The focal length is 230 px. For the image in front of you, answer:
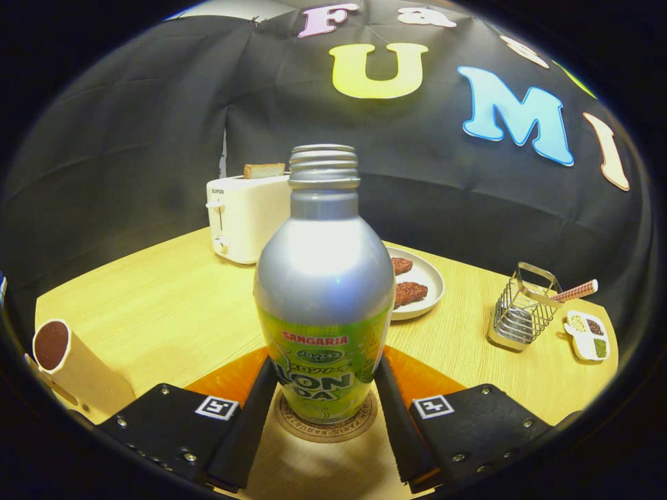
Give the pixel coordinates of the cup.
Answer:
(73, 367)

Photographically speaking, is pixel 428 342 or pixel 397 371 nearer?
pixel 397 371

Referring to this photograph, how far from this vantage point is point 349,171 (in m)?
0.083

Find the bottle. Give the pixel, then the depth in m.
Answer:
[323,292], 0.076 m

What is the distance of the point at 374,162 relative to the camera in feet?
1.870

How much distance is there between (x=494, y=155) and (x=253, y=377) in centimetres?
61.1

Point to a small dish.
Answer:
(586, 335)

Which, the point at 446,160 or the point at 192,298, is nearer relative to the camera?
the point at 192,298

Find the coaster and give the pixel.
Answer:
[324, 431]

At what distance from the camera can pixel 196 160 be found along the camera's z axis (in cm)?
76.7

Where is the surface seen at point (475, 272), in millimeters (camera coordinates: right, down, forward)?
(277, 47, 380)

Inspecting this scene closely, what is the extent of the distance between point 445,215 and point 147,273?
708 mm

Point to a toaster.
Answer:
(244,214)

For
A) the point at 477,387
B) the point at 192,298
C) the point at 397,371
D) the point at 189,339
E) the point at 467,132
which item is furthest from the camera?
the point at 467,132

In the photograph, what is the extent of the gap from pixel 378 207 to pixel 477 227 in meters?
0.273

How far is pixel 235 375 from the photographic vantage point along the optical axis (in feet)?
0.309

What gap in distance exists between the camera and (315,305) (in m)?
0.076

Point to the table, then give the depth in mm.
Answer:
[168, 305], 274 mm

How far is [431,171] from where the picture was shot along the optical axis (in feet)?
1.621

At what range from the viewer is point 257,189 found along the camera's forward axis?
1.154 ft

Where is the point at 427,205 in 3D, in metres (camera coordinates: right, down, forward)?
(0.237, -0.129, 0.529)

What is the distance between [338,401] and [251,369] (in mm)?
55

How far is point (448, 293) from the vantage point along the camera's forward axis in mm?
320
